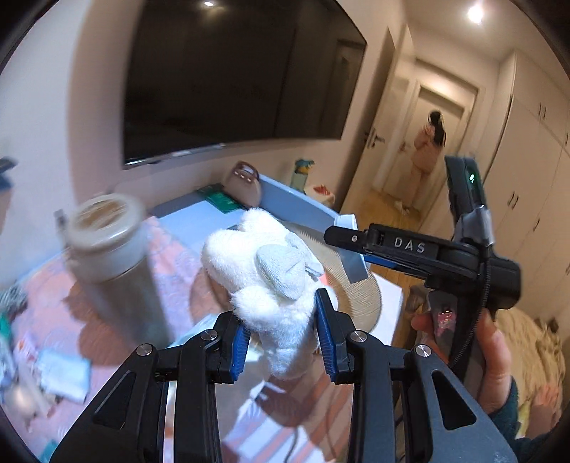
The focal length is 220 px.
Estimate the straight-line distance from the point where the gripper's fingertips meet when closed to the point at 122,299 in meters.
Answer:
0.124

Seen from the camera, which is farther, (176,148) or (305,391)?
(176,148)

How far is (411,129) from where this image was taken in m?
2.842

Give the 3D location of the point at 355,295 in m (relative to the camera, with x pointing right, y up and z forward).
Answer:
(0.131, -0.103, 0.370)

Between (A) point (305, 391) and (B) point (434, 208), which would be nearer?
(A) point (305, 391)

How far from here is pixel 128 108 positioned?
222 millimetres

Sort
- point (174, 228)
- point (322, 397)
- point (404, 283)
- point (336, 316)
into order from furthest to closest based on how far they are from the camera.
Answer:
point (404, 283) → point (174, 228) → point (322, 397) → point (336, 316)

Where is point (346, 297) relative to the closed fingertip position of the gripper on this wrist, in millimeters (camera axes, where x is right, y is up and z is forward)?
(118, -77, 255)

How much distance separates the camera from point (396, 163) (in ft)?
10.720

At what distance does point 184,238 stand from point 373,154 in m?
1.751

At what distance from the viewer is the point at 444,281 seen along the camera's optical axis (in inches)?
4.40

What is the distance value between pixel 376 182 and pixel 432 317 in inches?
150.31

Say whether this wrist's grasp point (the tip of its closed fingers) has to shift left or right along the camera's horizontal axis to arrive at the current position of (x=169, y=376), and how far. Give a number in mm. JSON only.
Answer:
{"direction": "left", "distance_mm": 42}

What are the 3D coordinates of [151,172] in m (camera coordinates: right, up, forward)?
(-0.298, 0.148, 0.418)

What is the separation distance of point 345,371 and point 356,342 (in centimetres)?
1.2

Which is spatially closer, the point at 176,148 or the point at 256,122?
the point at 176,148

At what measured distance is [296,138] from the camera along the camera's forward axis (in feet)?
2.166

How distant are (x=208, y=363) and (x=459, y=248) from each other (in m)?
0.140

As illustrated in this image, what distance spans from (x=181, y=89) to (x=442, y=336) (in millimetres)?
460

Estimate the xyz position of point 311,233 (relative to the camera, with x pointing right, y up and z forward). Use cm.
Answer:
(5.8, 0.9, 43.6)

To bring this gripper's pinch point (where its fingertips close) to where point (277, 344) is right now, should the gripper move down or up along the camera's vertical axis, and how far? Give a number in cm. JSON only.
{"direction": "down", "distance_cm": 2.1}

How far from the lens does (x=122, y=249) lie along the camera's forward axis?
114mm

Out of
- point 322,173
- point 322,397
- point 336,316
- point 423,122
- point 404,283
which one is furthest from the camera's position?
point 423,122

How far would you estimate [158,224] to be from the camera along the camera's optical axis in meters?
0.412

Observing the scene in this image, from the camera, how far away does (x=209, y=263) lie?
0.348ft

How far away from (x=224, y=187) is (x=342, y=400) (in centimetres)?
55.2

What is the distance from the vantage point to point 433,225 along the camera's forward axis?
2125 mm
